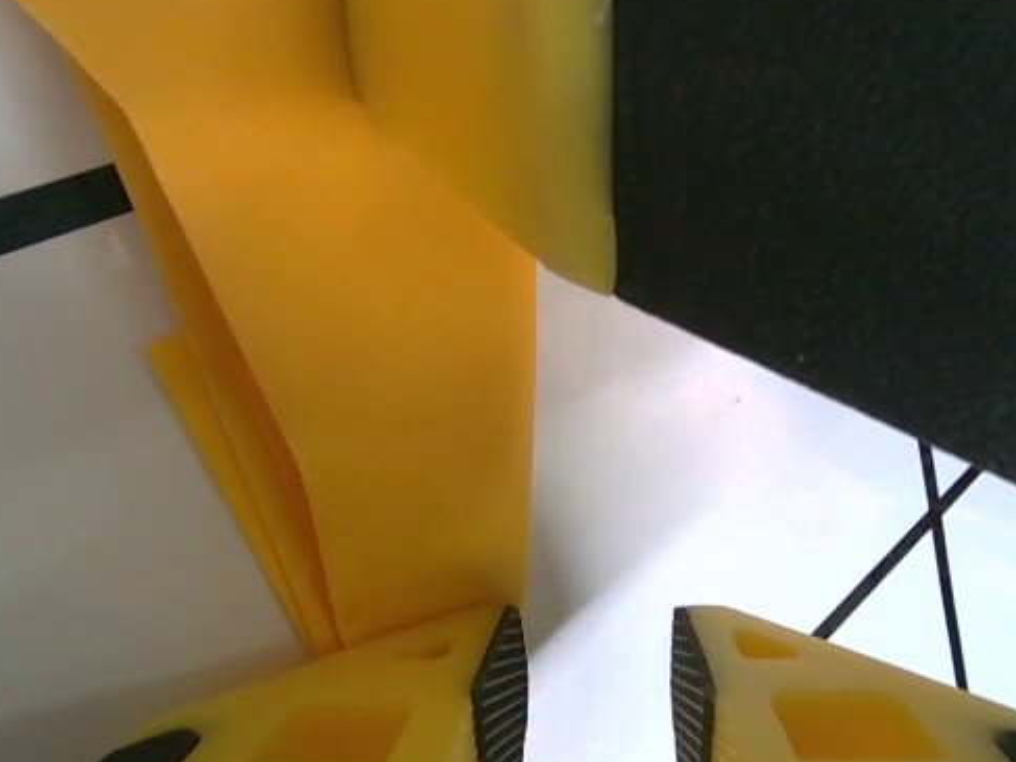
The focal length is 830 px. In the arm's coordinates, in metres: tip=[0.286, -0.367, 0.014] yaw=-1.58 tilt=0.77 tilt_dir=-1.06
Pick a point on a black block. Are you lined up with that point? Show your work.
Black block: at (900, 128)
Going straight down, the gripper lands at: (554, 619)
Offset right in the image ≈ -0.021 m, after correcting for the viewing angle (in raw pixels, the point is right of the landing spot)
Offset up in the image ≈ 0.050 m
Image right, in the arm's axes = (cos(yaw), sin(yaw)) = (cos(-1.58), sin(-1.58)) = (-0.009, -1.000)
Image up, in the arm's axes = (-sin(yaw), cos(yaw)) = (1.000, -0.009)
Move = offset right × image right + offset up × image up = -0.021 × (-0.009, -1.000) + 0.050 × (1.000, -0.009) = (0.050, 0.021) m
New position = tip + move = (0.286, -0.367) + (0.050, 0.021) = (0.336, -0.346) m
Distance to move = √(0.050² + 0.021²) = 0.054 m
Lined up (within 0.02 m)? 0.054 ≥ 0.02, so no
